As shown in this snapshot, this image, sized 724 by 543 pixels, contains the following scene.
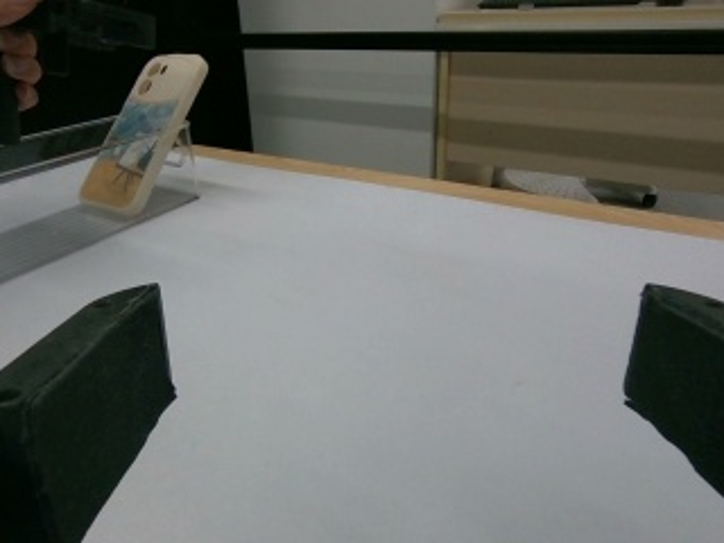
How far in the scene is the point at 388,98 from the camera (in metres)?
1.55

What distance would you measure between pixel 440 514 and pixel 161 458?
0.12m

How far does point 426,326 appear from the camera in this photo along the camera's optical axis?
0.28m

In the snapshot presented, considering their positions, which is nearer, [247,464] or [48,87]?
[247,464]

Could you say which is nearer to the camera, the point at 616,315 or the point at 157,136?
the point at 616,315

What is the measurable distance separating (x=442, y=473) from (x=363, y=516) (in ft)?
0.12

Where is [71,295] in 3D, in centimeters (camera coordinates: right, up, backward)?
(-19.7, -1.6, -32.6)

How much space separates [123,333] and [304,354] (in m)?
0.19

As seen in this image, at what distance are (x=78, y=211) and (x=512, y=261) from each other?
15.14 inches

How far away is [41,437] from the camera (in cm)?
5.7

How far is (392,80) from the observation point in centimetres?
151.7

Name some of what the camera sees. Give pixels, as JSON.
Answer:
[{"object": "clear ribbed stand", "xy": [19, 256]}]

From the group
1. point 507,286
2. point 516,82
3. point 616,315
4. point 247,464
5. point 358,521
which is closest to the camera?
point 358,521

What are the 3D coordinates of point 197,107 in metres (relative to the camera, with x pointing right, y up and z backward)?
(-0.515, 0.514, -1.523)

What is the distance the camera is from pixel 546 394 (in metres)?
0.23

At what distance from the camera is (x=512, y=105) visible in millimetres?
1404

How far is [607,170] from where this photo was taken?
136.3 cm

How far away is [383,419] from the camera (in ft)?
0.72
